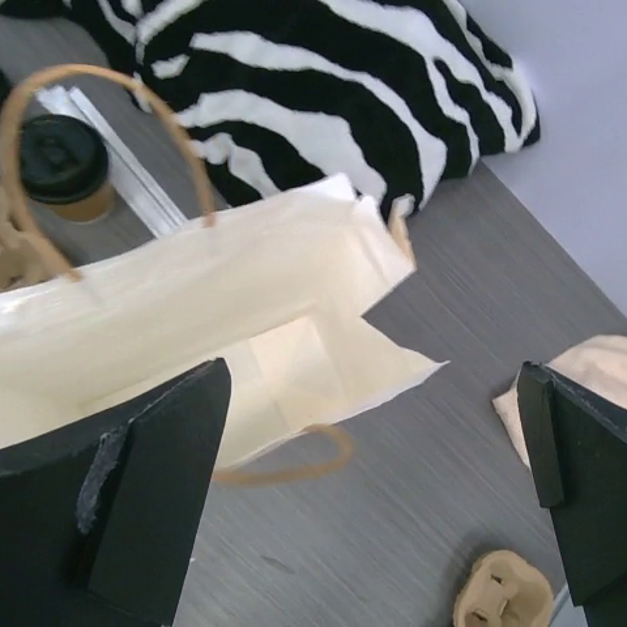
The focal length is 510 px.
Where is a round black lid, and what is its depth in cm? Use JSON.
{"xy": [64, 162], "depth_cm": 46.6}
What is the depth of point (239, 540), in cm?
53.3
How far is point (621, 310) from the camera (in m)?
0.738
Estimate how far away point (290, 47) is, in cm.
48.5
